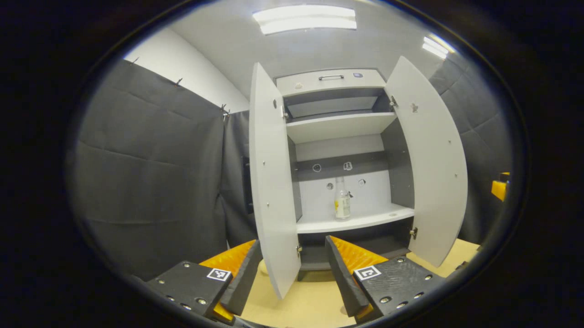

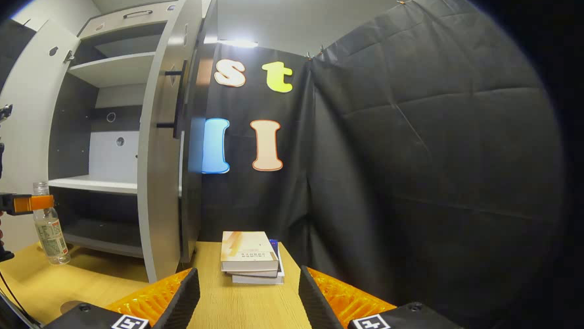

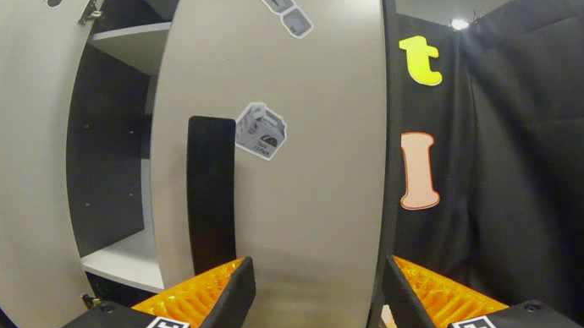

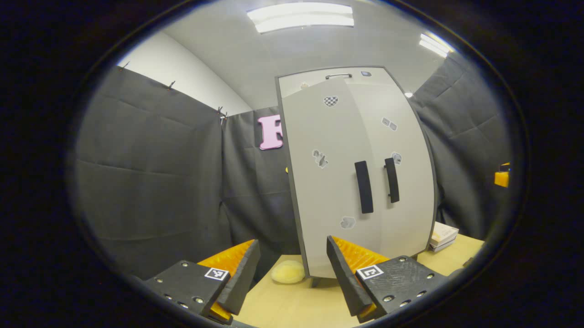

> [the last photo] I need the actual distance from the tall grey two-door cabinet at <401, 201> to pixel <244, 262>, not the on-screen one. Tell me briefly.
About 18.8 inches apart.
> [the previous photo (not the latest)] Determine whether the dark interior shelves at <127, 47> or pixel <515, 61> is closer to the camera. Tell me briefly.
The dark interior shelves at <127, 47>.
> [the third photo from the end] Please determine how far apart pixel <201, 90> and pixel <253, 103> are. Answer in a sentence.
It's about 23.0 inches.
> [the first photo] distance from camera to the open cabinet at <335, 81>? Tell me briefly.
About 21.7 inches.
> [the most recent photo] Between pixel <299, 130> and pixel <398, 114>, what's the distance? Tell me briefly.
Roughly 15.0 inches in a straight line.
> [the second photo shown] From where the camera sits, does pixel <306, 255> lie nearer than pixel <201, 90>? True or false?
False.
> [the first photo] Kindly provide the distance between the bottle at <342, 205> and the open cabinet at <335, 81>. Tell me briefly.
Roughly 24.6 inches.
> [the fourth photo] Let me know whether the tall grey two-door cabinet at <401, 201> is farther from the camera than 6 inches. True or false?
True.
